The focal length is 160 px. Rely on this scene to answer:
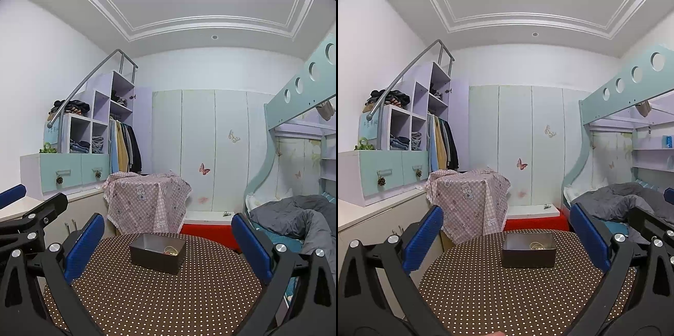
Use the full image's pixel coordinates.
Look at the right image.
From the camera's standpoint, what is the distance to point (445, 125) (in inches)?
59.54

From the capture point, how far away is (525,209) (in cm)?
169.2

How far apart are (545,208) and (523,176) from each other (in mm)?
438

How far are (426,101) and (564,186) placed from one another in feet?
5.566

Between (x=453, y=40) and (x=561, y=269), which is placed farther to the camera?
(x=453, y=40)

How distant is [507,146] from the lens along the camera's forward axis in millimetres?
1790

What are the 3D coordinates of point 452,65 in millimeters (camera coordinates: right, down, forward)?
(-712, -1331, 1714)

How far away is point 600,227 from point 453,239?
4.130 feet

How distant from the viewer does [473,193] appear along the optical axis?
3.644 feet

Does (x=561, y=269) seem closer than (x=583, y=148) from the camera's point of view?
Yes

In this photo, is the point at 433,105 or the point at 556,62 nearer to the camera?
the point at 433,105

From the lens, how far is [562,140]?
1.757 metres

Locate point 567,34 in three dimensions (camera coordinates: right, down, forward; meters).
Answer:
(0.786, -1.678, 1.375)

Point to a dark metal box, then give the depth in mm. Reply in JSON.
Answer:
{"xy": [528, 250], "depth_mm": 359}

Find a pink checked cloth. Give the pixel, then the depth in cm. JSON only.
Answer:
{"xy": [469, 204], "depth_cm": 111.2}

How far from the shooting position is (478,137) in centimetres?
178.5

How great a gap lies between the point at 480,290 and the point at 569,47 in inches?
100.46

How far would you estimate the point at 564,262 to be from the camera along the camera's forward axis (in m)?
0.377

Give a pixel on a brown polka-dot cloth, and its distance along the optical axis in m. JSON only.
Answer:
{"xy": [506, 289], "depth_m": 0.290}

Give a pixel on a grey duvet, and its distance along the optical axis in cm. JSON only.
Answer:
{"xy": [635, 201], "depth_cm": 82.3}

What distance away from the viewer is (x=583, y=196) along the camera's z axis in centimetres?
148.0
